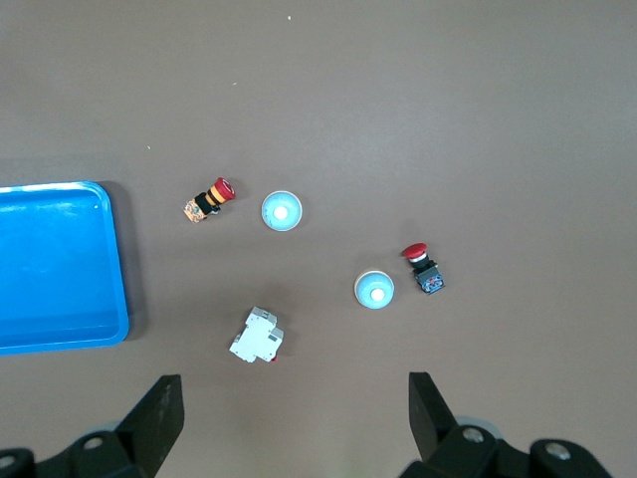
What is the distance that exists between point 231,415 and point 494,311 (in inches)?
19.26

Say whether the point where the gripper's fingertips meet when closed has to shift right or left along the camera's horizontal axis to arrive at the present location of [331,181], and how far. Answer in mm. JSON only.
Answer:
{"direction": "right", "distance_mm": 29}

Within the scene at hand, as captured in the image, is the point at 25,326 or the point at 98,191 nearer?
the point at 98,191

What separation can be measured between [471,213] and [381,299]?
0.670 ft

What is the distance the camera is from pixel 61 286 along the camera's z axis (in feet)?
2.057

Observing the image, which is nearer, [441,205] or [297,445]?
[441,205]

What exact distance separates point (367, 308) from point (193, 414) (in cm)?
35.7

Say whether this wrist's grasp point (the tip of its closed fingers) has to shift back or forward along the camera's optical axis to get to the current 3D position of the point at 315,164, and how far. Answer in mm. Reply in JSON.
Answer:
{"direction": "forward", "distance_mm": 449}

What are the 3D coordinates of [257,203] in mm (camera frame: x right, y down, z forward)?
(-102, -59, 620)

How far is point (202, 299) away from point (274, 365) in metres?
0.167

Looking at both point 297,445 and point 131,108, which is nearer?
point 131,108

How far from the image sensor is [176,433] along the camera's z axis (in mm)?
142

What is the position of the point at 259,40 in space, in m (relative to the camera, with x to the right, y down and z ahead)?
(-0.094, -0.305, 0.584)

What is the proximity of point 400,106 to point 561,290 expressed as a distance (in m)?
0.414

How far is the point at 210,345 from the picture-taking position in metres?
0.651

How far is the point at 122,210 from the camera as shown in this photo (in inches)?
24.22

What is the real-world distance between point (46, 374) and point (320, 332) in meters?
0.475

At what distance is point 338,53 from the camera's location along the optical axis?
1.934 feet

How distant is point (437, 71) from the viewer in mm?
596

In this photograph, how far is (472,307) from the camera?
0.652 m

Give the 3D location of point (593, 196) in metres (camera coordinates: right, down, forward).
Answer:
(0.450, -0.072, 0.629)

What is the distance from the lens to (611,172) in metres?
0.624

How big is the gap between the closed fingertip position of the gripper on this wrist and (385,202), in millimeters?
490

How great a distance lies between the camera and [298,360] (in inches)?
25.97

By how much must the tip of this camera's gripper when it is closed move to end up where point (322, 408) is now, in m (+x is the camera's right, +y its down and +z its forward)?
(0.015, 0.235, 0.509)
